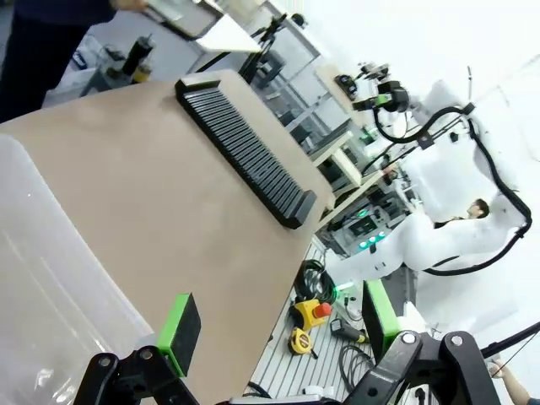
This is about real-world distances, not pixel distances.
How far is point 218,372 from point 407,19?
14.152 ft

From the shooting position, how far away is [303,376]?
0.74 meters

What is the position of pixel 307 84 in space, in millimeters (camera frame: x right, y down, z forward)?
(495, -1598, 3764)

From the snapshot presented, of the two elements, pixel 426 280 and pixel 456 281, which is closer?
pixel 456 281

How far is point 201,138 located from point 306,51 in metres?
3.40

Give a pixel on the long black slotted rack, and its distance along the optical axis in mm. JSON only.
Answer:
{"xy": [245, 147], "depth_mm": 798}

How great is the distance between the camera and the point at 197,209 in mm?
590

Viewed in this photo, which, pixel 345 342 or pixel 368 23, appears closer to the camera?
pixel 345 342

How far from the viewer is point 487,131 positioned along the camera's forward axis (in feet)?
2.33

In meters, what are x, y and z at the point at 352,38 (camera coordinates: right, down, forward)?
(1.109, -2.266, 3.578)

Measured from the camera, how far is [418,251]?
2.760ft

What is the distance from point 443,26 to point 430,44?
330 millimetres

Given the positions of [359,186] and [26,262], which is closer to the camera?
[26,262]

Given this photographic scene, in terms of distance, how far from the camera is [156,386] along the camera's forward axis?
7.9 centimetres

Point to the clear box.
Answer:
(41,288)

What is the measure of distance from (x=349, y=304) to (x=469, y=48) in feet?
13.20

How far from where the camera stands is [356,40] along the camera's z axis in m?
3.58

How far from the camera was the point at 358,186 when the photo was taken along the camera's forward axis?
2.22m

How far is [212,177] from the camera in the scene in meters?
0.67
